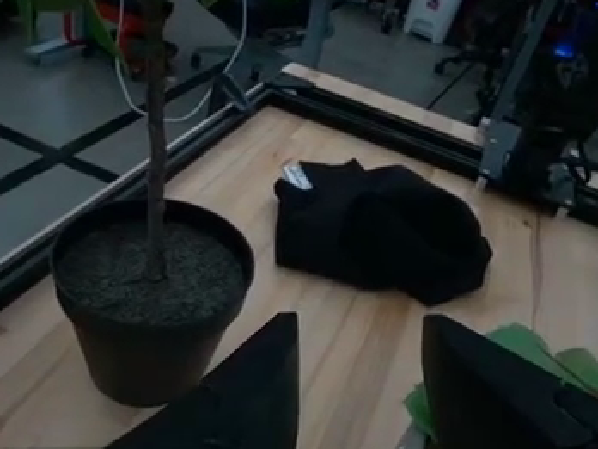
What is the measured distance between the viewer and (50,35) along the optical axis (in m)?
3.093

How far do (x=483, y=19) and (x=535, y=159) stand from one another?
3.867 m

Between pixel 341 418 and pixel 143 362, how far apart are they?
0.149 metres

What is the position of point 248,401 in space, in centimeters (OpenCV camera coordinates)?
(-0.6, 2.2, 6.9)

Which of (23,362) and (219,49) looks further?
(219,49)

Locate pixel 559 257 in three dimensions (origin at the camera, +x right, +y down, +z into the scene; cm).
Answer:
(29.8, 3.8, 62.6)

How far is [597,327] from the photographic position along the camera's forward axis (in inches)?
21.14

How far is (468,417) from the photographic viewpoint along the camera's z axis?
0.263 feet

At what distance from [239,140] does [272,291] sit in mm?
280

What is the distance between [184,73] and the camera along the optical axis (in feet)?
10.214

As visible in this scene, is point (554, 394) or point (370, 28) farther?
point (370, 28)

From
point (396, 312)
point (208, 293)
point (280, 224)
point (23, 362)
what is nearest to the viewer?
point (208, 293)

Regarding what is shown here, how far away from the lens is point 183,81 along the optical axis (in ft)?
9.927

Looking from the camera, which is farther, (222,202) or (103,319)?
(222,202)

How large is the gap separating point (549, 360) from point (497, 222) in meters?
0.434

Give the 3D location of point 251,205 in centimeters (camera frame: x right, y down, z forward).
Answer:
(-4.9, -1.9, 59.1)

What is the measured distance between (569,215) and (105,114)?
2269 mm

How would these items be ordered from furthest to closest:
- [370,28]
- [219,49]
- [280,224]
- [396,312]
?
[370,28] > [219,49] > [280,224] > [396,312]

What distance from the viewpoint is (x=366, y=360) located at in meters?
0.438

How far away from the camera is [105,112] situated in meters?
2.574

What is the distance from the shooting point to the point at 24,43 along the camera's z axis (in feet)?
9.787

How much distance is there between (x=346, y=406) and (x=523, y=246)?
1.105 ft

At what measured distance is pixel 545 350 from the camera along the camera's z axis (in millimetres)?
257
